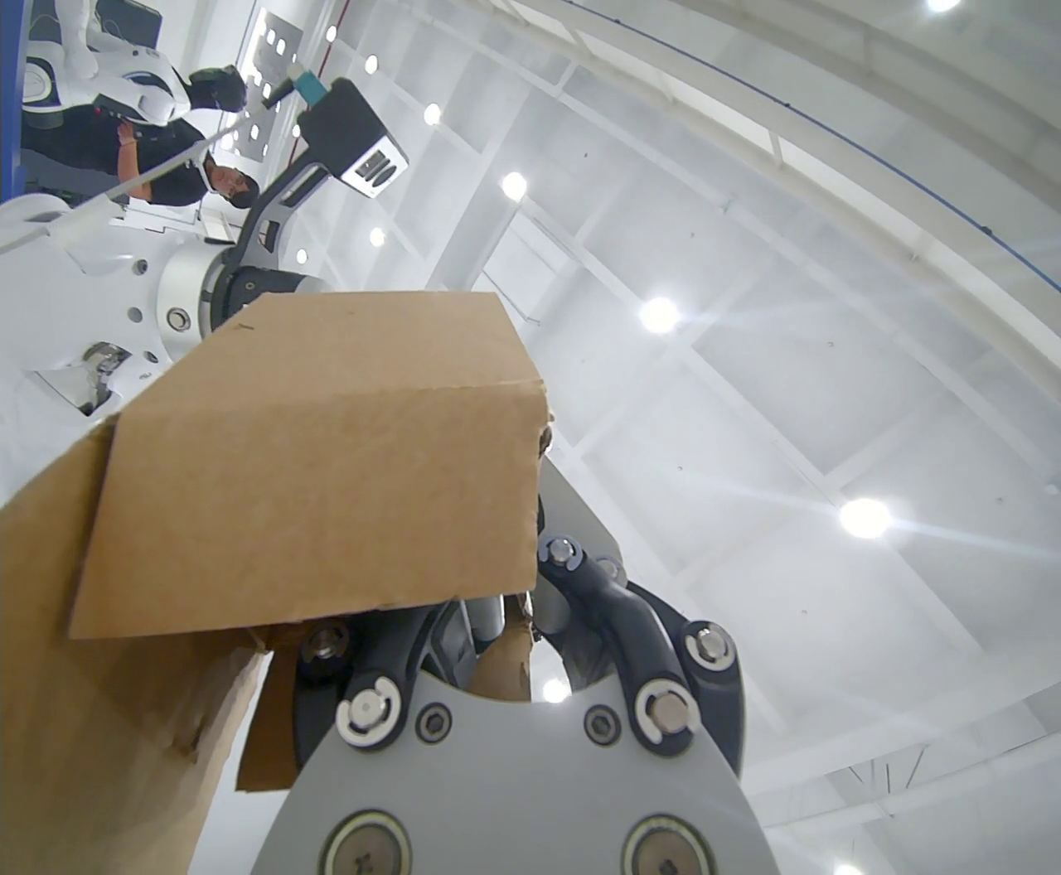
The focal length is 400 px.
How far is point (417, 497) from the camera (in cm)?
6.6
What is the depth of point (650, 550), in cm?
527.8
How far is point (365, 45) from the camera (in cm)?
578.9
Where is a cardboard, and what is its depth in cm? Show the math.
Location: (329, 456)
Edges: (108, 473), (539, 438)
Size in the image = √((539 − 108)² + (473 − 438)²) = 432 px
Physical size ≈ 7.2 cm
Distance from the camera = focal length × physical size / size in the image = 400 × 7.2 / 432 = 6.7 cm
